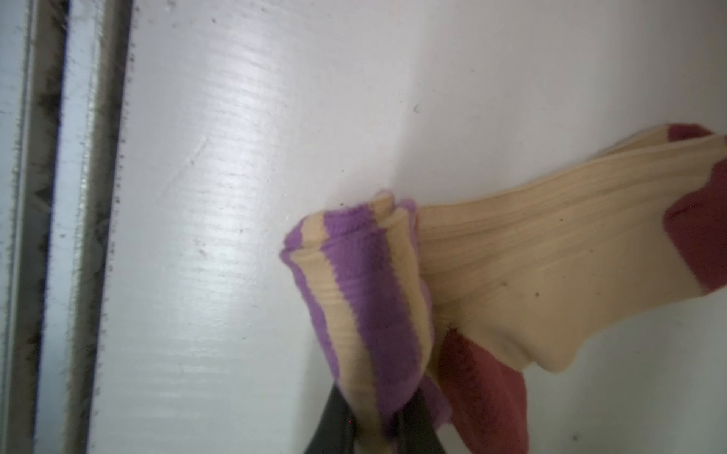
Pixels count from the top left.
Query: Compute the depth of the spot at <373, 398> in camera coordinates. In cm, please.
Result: Around 6.4 centimeters
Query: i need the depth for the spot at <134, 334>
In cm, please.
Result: Around 9.4 centimeters
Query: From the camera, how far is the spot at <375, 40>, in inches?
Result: Around 3.8 inches
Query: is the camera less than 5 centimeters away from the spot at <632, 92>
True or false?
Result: False
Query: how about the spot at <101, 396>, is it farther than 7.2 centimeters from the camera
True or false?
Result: True
